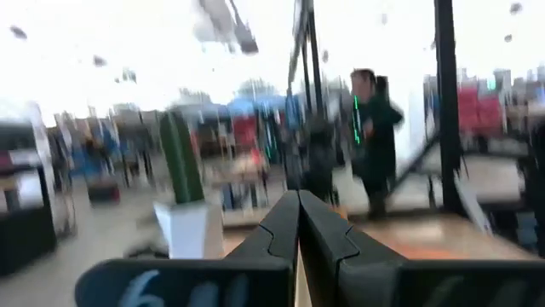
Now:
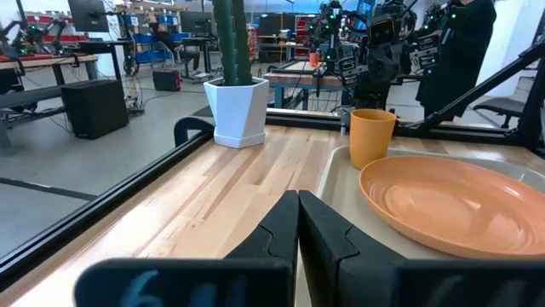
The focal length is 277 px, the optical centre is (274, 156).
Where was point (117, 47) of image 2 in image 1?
[46, 171]
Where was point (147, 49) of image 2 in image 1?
[81, 165]
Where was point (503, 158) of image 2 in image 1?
[442, 227]
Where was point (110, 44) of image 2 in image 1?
[38, 169]
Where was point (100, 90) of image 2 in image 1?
[24, 220]
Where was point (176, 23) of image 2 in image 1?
[114, 137]
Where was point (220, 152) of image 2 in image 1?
hidden
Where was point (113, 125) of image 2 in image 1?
[38, 257]
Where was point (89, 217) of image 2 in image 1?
out of view
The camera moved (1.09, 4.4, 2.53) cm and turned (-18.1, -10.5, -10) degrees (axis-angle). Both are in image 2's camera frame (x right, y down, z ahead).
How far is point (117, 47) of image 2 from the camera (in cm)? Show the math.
In image 1: (46, 171)
Lens distortion: small
Corrected for the turn = (46, 171) rotated by (18.1, 10.5, 10) degrees = (120, 52)
Disparity in y = 52 − 47 = 5 px, too small to triangulate
Estimated depth ≈ 382.9 cm
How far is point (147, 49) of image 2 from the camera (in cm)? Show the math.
In image 1: (81, 165)
Lens distortion: small
Corrected for the turn = (81, 165) rotated by (18.1, 10.5, 10) degrees = (149, 51)
Disparity in x = 149 − 147 = 2 px, too small to triangulate
Estimated depth ≈ 493.4 cm
